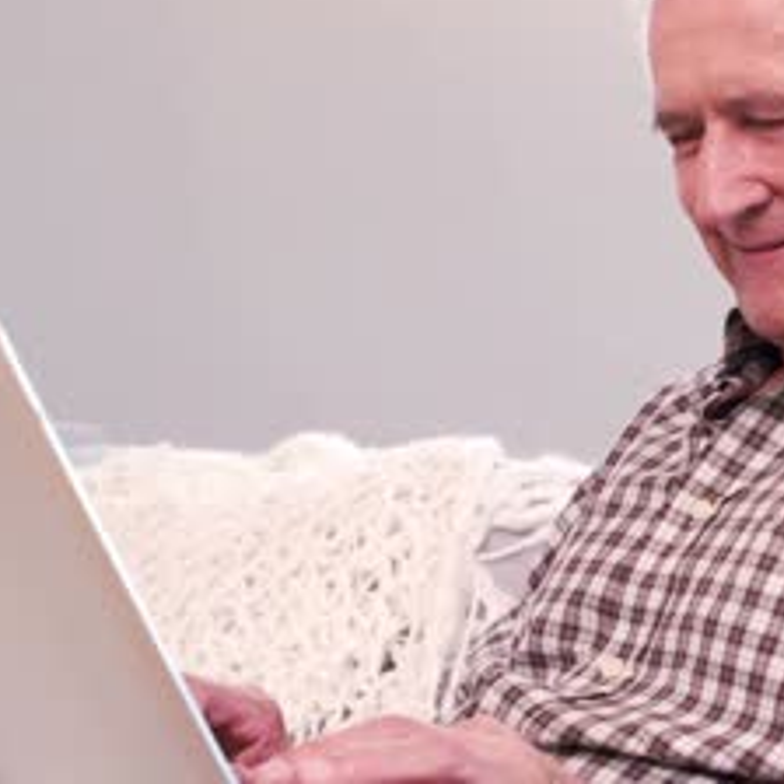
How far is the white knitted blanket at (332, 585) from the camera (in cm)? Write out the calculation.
Opposite edges: (89, 500), (590, 469)
Physical size ~ 29.5 cm
Apparent size = sqrt((590 - 89)**2 + (500 - 469)**2) = 502 px
Focal length ~ 3380 px
Depth = focal length * physical size / apparent size = 3380 * 29.5 / 502 = 198.6 cm
